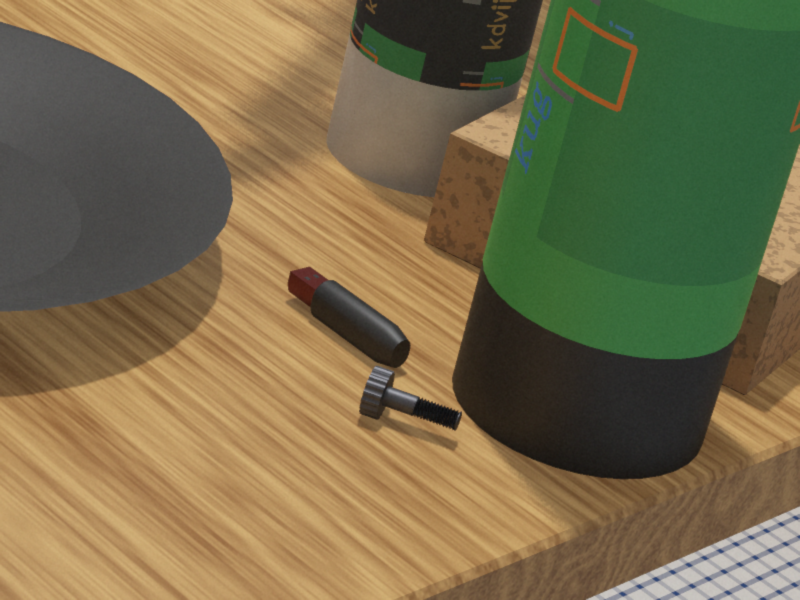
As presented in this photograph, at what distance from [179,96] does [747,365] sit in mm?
228

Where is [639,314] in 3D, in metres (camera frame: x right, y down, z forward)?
(0.065, 0.004, 0.686)

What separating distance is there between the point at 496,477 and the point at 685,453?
0.060m

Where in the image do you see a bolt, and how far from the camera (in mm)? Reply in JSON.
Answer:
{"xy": [402, 401], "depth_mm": 707}

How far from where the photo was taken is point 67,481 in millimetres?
652

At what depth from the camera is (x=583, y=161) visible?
0.673m

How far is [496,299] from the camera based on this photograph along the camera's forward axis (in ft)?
2.322

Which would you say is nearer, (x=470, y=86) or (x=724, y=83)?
(x=724, y=83)

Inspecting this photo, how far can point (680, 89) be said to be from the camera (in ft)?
2.147

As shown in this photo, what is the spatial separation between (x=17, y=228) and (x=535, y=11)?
0.190 meters

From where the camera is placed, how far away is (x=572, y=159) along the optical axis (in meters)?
0.675

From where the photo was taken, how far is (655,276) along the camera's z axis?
26.77 inches

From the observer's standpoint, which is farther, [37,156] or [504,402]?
[37,156]

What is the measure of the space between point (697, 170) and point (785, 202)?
0.145 meters

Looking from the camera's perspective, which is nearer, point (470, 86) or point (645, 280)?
point (645, 280)

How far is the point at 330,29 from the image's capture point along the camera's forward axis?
952mm

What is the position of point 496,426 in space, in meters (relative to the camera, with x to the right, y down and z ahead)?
(0.027, 0.036, 0.715)

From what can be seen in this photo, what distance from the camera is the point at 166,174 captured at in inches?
30.73
